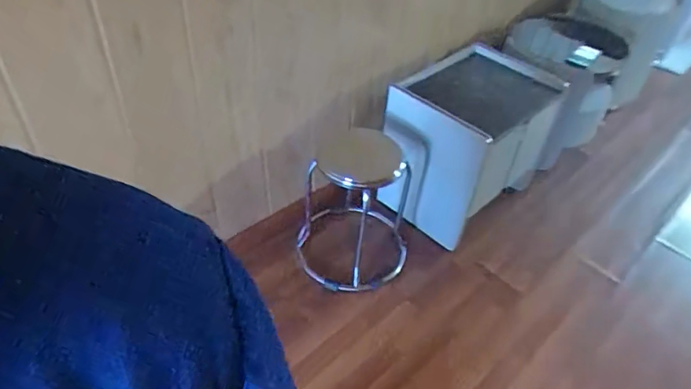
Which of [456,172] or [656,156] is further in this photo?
[656,156]

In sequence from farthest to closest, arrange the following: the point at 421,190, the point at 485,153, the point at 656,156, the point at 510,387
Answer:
the point at 656,156 > the point at 421,190 > the point at 485,153 > the point at 510,387

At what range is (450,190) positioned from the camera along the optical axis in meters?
1.667

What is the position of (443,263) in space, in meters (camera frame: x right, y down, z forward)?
(0.332, 0.233, 1.707)

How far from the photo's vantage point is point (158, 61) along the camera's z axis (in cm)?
116.9

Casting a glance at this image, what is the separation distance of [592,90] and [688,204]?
60.5cm

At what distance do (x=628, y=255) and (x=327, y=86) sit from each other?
1155mm

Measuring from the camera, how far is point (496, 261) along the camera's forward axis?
67.76 inches

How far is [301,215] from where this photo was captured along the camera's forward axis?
1.703 meters

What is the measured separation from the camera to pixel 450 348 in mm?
1472

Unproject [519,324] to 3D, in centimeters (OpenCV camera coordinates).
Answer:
(52.0, 38.8, 150.5)

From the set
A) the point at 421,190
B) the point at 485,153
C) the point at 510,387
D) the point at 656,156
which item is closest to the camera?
the point at 510,387

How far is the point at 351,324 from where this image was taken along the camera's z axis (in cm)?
154.7

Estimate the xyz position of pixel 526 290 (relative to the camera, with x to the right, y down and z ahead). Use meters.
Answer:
(0.578, 0.309, 1.614)

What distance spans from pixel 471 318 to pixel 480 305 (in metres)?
0.060

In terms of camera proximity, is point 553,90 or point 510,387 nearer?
point 510,387

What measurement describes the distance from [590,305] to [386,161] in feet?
2.491

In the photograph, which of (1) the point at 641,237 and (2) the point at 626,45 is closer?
(1) the point at 641,237

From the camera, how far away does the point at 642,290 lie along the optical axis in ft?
5.032

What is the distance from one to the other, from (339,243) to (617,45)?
4.828 feet

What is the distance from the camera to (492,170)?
161.8 centimetres

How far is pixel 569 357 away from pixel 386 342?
51.2 centimetres

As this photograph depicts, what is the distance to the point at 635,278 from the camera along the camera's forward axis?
1.597m
